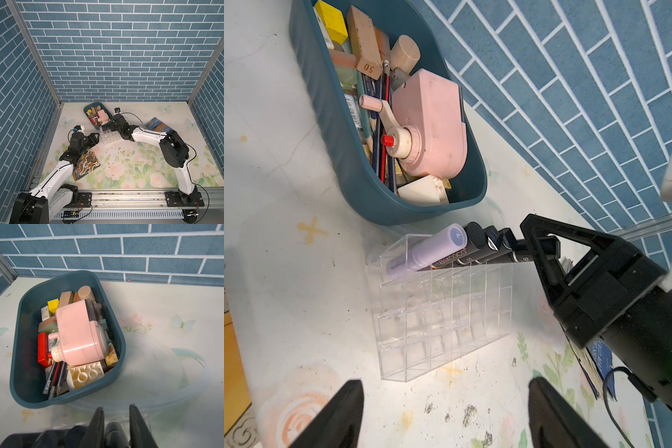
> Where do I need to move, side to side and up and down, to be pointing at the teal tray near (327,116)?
98mm to the left, 79mm up
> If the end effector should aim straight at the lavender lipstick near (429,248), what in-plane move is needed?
11mm to the left, 4mm up
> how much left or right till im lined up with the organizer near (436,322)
9mm to the left
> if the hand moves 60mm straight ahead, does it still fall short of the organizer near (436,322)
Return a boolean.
True
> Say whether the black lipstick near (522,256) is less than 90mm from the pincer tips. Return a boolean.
False
